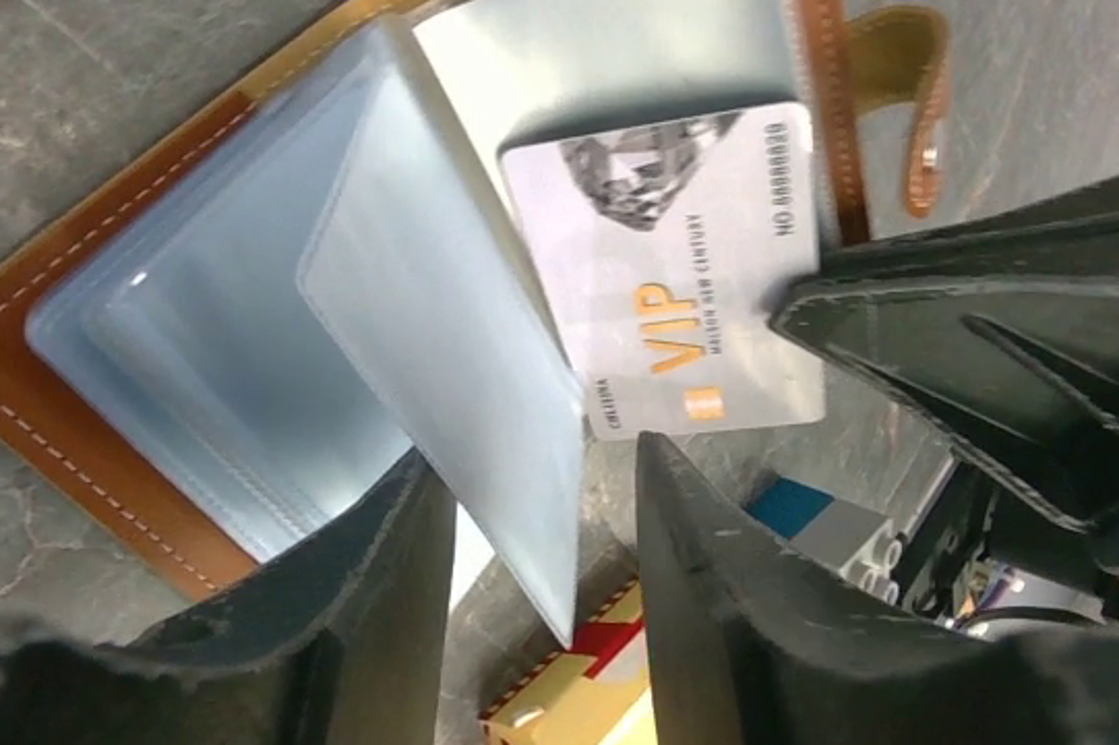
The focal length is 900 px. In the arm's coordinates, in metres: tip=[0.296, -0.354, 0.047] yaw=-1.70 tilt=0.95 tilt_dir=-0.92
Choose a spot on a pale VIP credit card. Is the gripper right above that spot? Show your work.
Pale VIP credit card: pixel (664, 207)
Spot straight below the gripper: (512, 440)
Error right in the picture ≈ 0.036 m
Error up in the picture ≈ 0.037 m
Picture right, in the arm's axes = (cos(yaw), sin(yaw)) = (cos(-1.70), sin(-1.70)) = (-0.129, -0.992)
Picture up, in the arm's axes = (-sin(yaw), cos(yaw)) = (0.992, -0.129)
Move = error right × picture right + error up × picture up = 0.036 × (-0.129, -0.992) + 0.037 × (0.992, -0.129) = (0.032, -0.040) m
Target = tip + move = (0.296, -0.354) + (0.032, -0.040) = (0.328, -0.394) m
Length of the move = √(0.032² + (-0.040)²) = 0.051 m
Lined up (within 0.02 m)? 0.051 ≥ 0.02, so no
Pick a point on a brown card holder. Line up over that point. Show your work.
Brown card holder: pixel (878, 69)
Spot straight below the gripper: (512, 440)
Error right in the picture ≈ 0.069 m
Error up in the picture ≈ 0.061 m
Picture right, in the arm's axes = (cos(yaw), sin(yaw)) = (cos(-1.70), sin(-1.70)) = (-0.129, -0.992)
Picture up, in the arm's axes = (-sin(yaw), cos(yaw)) = (0.992, -0.129)
Move = error right × picture right + error up × picture up = 0.069 × (-0.129, -0.992) + 0.061 × (0.992, -0.129) = (0.052, -0.076) m
Target = tip + move = (0.296, -0.354) + (0.052, -0.076) = (0.348, -0.430) m
Length of the move = √(0.052² + (-0.076)²) = 0.092 m
Lined up to begin with (within 0.02 m)? 0.092 ≥ 0.02, so no
